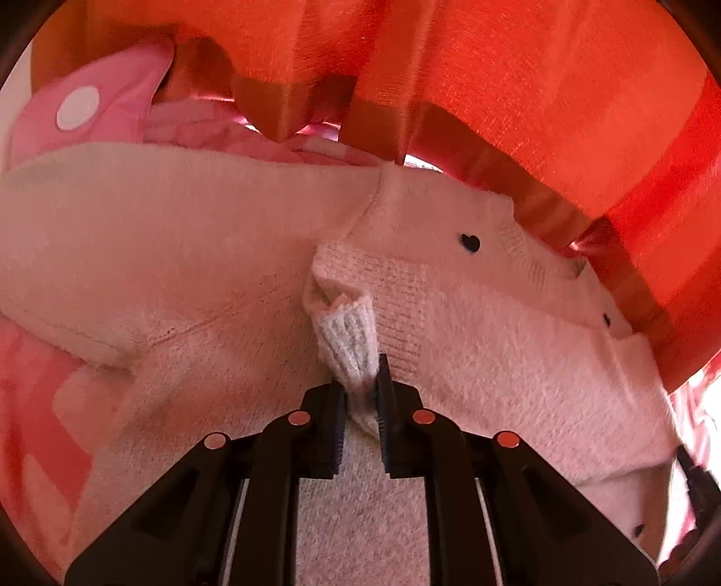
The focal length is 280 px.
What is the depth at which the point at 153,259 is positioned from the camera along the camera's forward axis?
0.13 metres

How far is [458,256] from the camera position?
0.20 metres

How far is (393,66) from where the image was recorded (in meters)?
0.16

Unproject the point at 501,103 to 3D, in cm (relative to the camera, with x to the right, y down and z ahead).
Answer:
(11.6, -15.9, 16.8)

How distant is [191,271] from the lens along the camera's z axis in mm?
134

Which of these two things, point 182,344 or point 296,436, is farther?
point 182,344

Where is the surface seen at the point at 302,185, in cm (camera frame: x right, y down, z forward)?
(-4.2, -7.9, 18.6)

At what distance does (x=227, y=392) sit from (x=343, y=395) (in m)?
0.06

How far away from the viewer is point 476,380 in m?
0.14

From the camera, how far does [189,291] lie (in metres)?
0.13

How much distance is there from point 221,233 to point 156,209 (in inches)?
2.10

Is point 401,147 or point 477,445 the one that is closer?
point 477,445

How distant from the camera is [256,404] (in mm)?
109

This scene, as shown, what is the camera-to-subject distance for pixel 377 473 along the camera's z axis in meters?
0.10

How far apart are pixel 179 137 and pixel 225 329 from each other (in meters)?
0.20

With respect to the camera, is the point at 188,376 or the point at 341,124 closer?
the point at 188,376

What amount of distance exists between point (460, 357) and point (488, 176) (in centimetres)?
19.5

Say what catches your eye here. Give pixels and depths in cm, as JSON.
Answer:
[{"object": "orange pleated curtain", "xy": [495, 77], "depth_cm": 15.0}]
